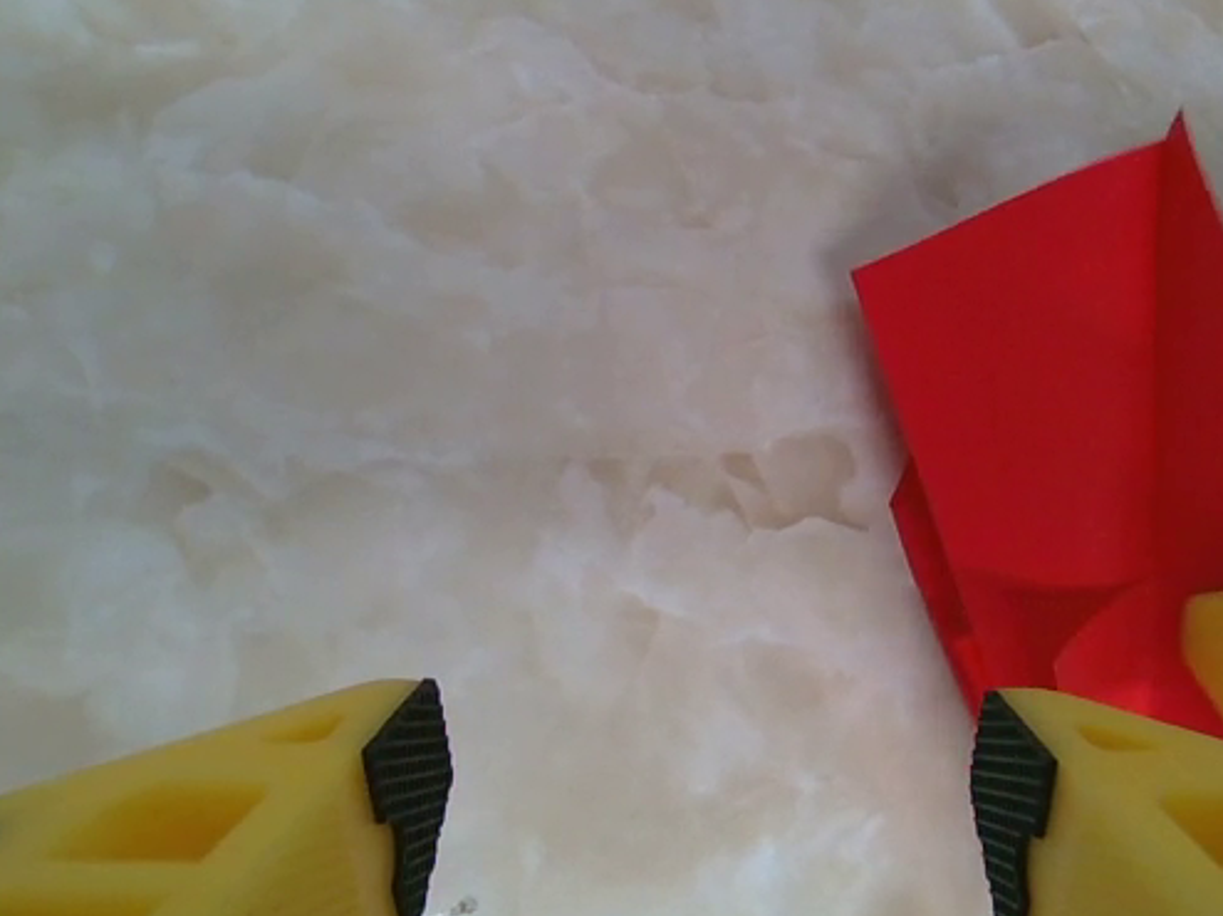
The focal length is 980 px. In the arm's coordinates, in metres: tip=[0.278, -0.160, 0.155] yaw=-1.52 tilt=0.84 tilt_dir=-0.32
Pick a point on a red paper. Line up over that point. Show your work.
Red paper: pixel (1125, 449)
Spot straight below the gripper: (470, 704)
Offset right in the image ≈ 0.145 m
Offset up in the image ≈ 0.062 m
Image right, in the arm's axes = (cos(yaw), sin(yaw)) = (cos(-1.52), sin(-1.52)) = (0.051, -0.999)
Image up, in the arm's axes = (-sin(yaw), cos(yaw)) = (0.999, 0.051)
Move = offset right * image right + offset up * image up = 0.145 * (0.051, -0.999) + 0.062 * (0.999, 0.051) = (0.069, -0.142) m
Target = tip + move = (0.278, -0.160) + (0.069, -0.142) = (0.347, -0.302) m
Distance to move = sqrt(0.069^2 + (-0.142)^2) = 0.158 m
Lined up to begin with (within 0.02 m)? 0.158 >= 0.02, so no
